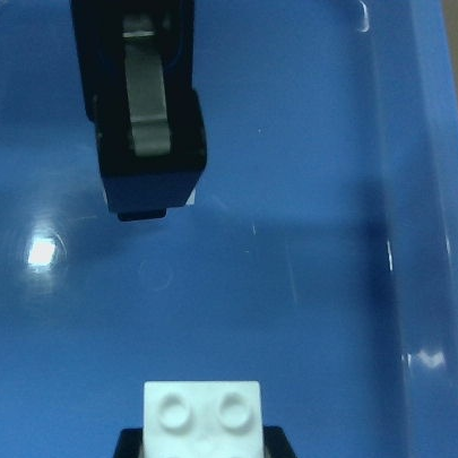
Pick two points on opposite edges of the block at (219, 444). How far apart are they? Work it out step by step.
True span ≈ 3.2 cm
Endpoints: (144, 444), (262, 444)
Span in the image = 262 − 144 = 118 px
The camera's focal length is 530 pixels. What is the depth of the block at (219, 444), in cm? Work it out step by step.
Distance = focal length × true span / span in the image = 530 × 3.2 / 118 = 14.4 cm
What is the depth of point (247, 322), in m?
0.23
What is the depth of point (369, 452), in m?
0.21
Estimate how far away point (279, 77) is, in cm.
28.0
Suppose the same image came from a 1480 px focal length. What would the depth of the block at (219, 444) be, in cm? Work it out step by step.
Distance = focal length × true span / span in the image = 1480 × 3.2 / 118 = 40.1 cm
